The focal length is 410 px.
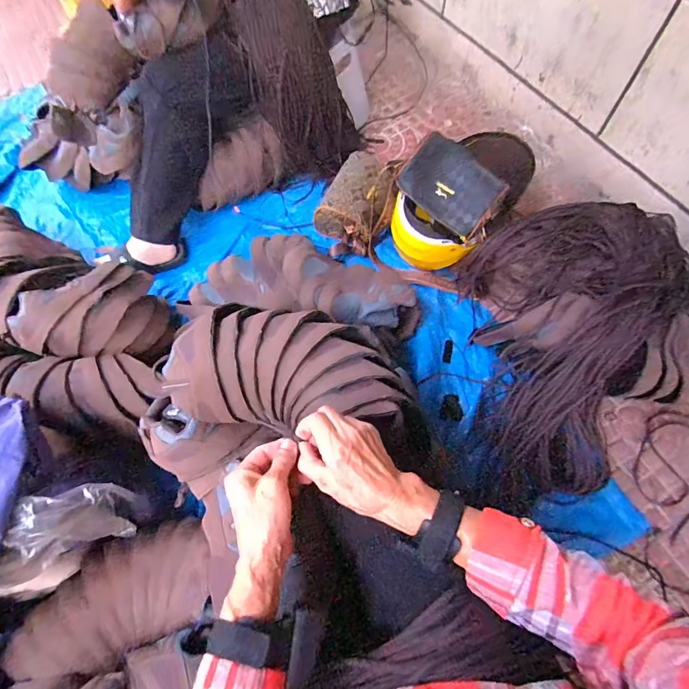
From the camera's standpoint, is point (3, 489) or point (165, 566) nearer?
point (3, 489)

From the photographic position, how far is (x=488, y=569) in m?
0.329

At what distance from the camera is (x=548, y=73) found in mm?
1079

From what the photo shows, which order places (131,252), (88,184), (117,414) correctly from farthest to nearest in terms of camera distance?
(88,184) → (131,252) → (117,414)

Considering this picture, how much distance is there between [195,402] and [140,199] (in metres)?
0.724

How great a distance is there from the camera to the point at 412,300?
0.845 m

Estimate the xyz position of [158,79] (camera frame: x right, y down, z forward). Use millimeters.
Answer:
(-414, -589, 903)

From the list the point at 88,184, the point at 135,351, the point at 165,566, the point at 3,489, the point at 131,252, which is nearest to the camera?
the point at 3,489

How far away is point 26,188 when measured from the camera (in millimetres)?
1267

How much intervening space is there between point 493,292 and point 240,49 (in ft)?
2.645

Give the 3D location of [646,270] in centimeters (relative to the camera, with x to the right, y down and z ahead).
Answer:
(58.9, -14.5, 79.2)

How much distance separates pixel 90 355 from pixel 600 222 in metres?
1.046

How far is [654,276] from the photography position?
2.572 ft

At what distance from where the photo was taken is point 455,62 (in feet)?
4.344

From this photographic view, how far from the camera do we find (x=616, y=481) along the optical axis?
2.673 feet

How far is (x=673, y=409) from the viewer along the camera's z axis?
87.1 cm

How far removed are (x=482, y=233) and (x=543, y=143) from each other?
527 mm

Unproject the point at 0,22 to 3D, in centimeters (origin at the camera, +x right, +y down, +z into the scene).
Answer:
(-151.1, -141.4, 178.2)

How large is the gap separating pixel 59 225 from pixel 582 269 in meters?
1.392

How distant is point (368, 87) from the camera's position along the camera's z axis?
1237mm

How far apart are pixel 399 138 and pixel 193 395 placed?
1082mm

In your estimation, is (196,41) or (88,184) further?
(88,184)

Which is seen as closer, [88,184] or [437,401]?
[437,401]
